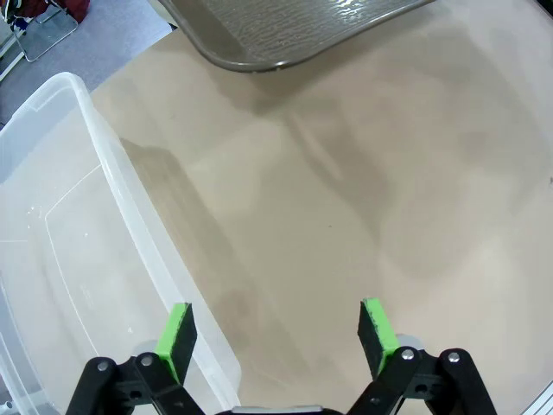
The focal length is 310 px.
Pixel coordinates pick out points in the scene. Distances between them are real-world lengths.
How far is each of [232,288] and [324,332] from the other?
0.282ft

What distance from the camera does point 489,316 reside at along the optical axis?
0.23 meters

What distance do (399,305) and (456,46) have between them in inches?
11.37

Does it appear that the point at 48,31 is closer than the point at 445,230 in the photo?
No

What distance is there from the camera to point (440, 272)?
0.24 m

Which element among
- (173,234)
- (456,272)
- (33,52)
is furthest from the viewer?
(33,52)

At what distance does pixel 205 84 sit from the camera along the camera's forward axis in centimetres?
30.3

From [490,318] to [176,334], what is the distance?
267 millimetres

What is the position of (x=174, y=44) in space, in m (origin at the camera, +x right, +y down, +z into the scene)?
(-0.121, -0.198, 0.320)

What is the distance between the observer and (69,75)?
210mm

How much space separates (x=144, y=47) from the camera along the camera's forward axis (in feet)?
4.56

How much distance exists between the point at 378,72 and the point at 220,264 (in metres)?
0.24

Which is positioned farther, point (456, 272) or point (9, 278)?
point (9, 278)

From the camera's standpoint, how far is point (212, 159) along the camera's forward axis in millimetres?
285

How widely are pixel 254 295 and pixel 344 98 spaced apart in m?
0.20

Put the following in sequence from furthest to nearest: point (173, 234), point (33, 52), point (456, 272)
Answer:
1. point (33, 52)
2. point (173, 234)
3. point (456, 272)

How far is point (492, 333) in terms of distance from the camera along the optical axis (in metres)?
0.22

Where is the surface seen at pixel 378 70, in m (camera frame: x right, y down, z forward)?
(0.104, -0.143, 0.283)

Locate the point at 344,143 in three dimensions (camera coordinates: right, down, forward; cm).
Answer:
(6.1, -6.2, 27.3)

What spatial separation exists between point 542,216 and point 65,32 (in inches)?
98.23

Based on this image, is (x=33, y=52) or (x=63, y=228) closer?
(x=63, y=228)

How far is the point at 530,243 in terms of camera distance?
23.3 cm

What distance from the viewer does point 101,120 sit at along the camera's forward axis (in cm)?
21.9
